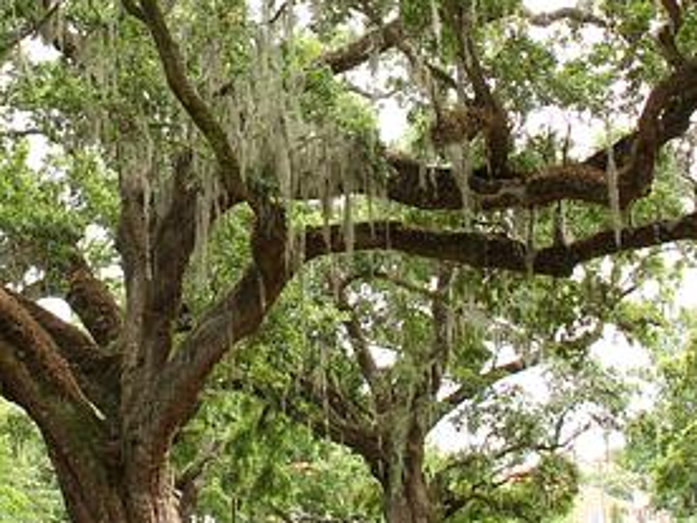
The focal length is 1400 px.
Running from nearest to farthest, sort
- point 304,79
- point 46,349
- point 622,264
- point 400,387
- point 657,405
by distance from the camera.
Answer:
point 304,79 < point 46,349 < point 622,264 < point 400,387 < point 657,405

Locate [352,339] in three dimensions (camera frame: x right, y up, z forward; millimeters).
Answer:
(44, -1144, 20793)

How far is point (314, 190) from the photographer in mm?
10955

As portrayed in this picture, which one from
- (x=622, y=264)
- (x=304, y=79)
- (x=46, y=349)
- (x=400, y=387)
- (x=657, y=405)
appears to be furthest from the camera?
(x=657, y=405)

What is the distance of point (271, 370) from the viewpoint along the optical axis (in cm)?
1623

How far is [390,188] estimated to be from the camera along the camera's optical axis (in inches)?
446

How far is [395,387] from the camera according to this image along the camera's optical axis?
22.3 metres

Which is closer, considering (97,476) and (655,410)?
(97,476)

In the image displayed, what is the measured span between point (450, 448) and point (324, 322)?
1140cm

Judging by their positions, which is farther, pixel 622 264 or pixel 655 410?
pixel 655 410

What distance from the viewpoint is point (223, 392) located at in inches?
664

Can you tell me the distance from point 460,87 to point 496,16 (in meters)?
0.57

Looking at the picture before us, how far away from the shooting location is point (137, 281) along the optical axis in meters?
13.7

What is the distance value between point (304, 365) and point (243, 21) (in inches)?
284

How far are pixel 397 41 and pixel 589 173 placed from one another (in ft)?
5.72

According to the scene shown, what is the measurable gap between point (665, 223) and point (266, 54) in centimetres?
378

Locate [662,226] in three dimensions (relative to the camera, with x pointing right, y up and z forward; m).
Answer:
(2.51, 0.29, 11.83)

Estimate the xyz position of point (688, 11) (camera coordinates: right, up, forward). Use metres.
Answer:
(2.39, 1.78, 10.38)

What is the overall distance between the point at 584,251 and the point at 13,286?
5727 millimetres

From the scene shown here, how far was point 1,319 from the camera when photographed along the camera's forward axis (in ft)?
39.7

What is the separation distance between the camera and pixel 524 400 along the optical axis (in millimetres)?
25417

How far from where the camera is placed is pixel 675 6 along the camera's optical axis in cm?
989

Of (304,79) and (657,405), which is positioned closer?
(304,79)
